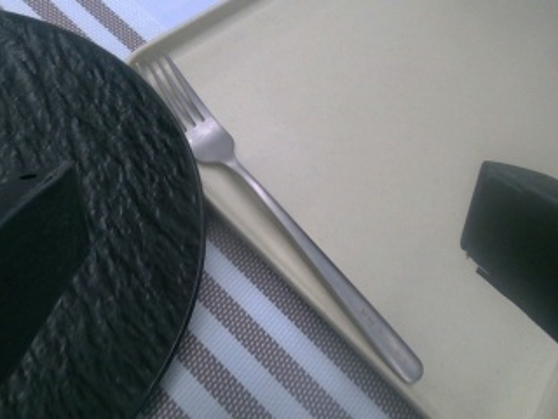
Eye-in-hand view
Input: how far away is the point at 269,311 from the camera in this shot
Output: 17.1 centimeters
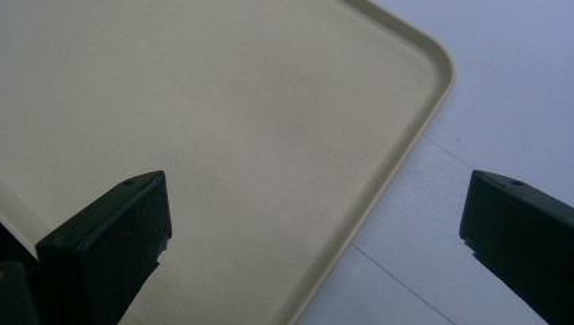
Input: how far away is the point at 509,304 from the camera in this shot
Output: 16.9 centimeters
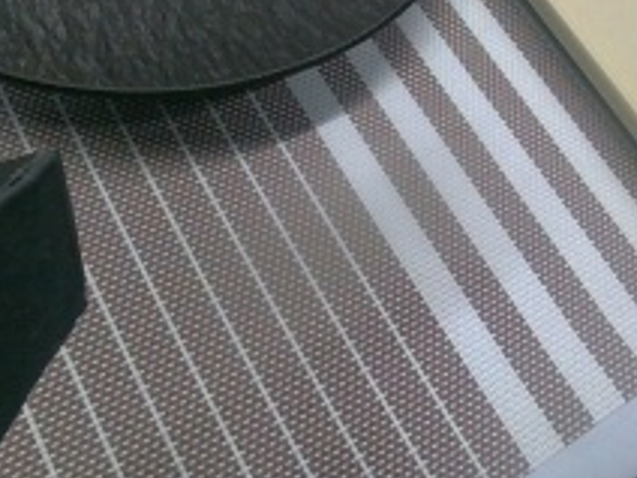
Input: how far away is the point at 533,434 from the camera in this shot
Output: 17.1 centimeters
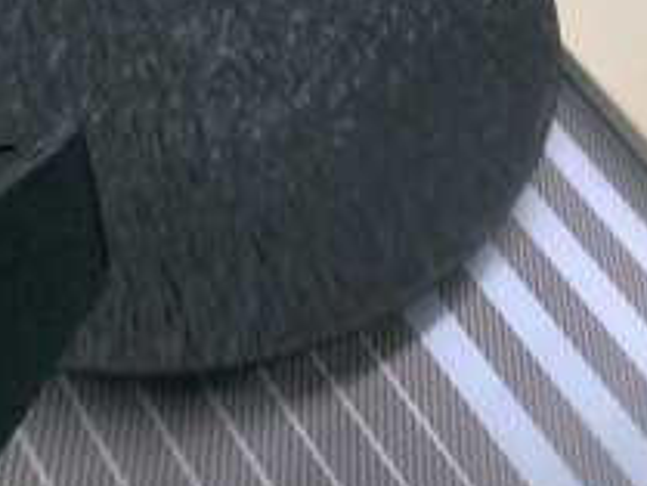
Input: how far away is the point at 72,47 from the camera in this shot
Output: 18.7 centimeters
